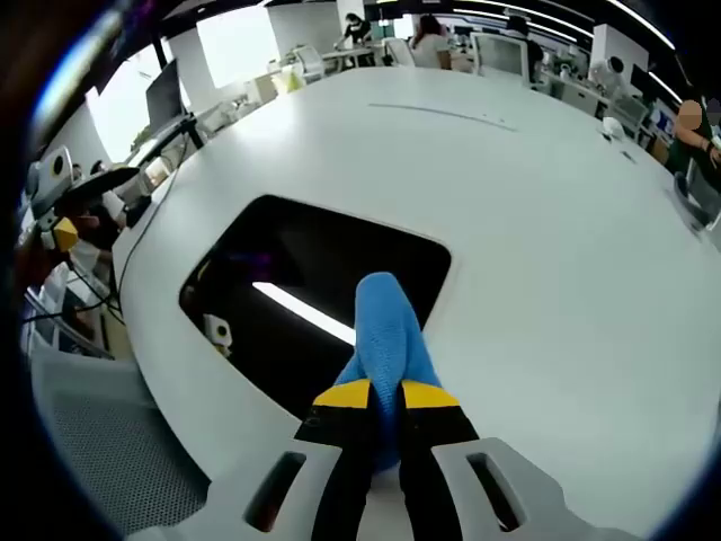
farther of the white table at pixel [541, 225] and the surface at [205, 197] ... surface at [205, 197]
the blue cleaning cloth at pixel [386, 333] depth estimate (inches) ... 4.6
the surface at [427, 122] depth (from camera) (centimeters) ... 32.2
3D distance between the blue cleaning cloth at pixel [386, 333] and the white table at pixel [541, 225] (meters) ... 0.183
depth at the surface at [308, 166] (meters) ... 0.277
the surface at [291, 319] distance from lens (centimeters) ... 15.9
